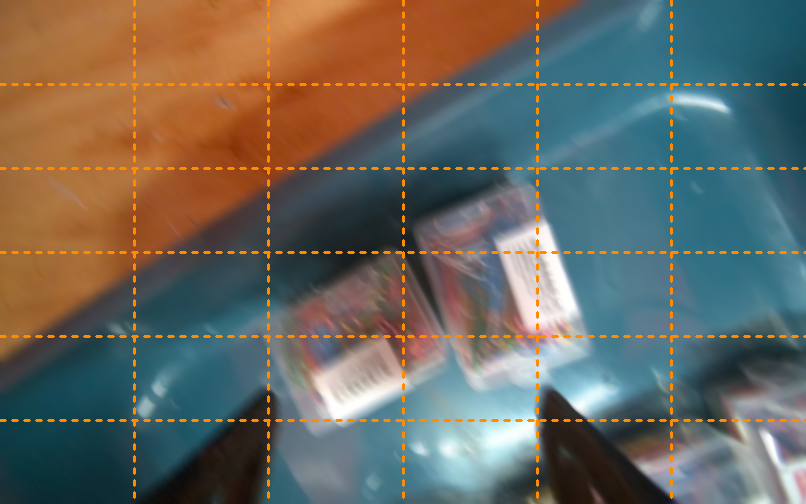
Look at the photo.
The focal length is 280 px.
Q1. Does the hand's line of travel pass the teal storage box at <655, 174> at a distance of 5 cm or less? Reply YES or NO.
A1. NO

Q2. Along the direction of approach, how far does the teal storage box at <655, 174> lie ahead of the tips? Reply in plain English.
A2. I'd say 6.2 cm.

